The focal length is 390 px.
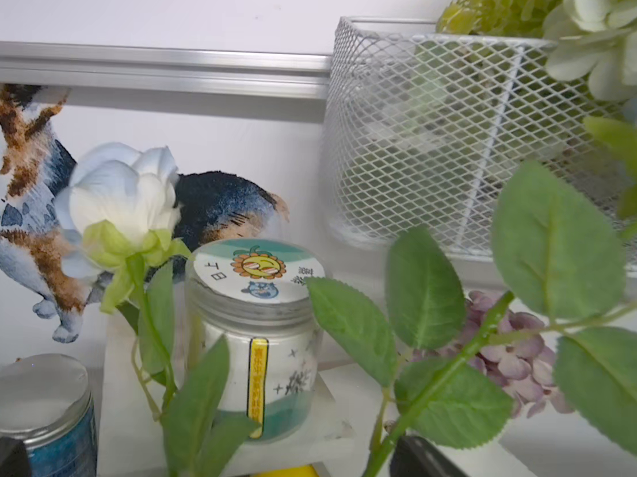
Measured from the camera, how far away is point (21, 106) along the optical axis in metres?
0.297

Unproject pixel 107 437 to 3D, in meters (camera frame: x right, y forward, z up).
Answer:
(-0.119, 0.196, -0.107)

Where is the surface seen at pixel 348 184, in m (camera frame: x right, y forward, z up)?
(0.015, 0.246, 0.030)

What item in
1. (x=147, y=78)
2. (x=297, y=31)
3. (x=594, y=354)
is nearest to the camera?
(x=594, y=354)

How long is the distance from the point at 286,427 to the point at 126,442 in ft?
0.299

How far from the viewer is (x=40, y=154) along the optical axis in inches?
12.40

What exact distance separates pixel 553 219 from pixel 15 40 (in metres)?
0.387

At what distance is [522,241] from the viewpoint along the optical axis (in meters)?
0.159

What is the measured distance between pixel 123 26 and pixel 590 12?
0.292m

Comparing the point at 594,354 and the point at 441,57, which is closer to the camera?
the point at 594,354

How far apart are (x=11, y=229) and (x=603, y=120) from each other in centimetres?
45.1

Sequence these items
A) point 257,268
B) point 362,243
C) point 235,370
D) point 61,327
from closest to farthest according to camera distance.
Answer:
point 235,370 < point 257,268 < point 362,243 < point 61,327

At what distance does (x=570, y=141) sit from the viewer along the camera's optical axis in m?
0.228

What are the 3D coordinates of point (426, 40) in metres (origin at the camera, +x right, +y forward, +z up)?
(0.047, 0.203, 0.088)

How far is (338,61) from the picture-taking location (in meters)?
0.249

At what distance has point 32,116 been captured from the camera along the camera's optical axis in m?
0.302

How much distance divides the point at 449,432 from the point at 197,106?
11.06 inches

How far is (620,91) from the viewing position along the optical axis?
0.674 feet

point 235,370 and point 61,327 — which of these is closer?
point 235,370

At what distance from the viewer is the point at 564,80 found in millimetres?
210

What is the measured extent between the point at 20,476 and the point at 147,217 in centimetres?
11.5

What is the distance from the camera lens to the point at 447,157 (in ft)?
0.745
